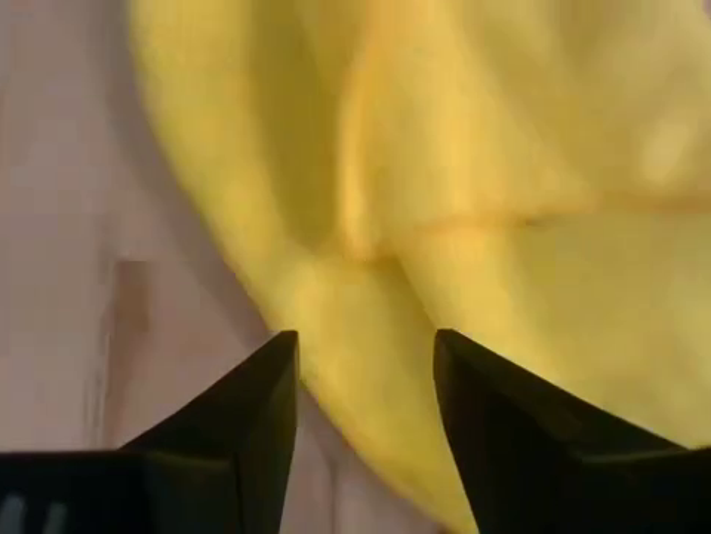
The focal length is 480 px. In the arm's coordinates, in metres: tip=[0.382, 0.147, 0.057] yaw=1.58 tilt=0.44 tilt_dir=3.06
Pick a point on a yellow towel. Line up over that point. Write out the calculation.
Yellow towel: at (491, 168)
Spot straight below the gripper: (346, 334)
Offset right in the picture: about 0.053 m
Offset up in the picture: about 0.062 m
Picture right, in the arm's axes = (cos(yaw), sin(yaw)) = (cos(1.58), sin(1.58)) = (-0.009, 1.000)
Picture up, in the arm's axes = (-sin(yaw), cos(yaw)) = (-1.000, -0.009)
Move = offset right * picture right + offset up * picture up = 0.053 * (-0.009, 1.000) + 0.062 * (-1.000, -0.009) = (-0.062, 0.052) m
Goal = tip + move = (0.382, 0.147) + (-0.062, 0.052) = (0.320, 0.199) m
Distance to move = sqrt((-0.062)^2 + 0.052^2) = 0.081 m
Lined up already (within 0.02 m)? 0.081 >= 0.02, so no
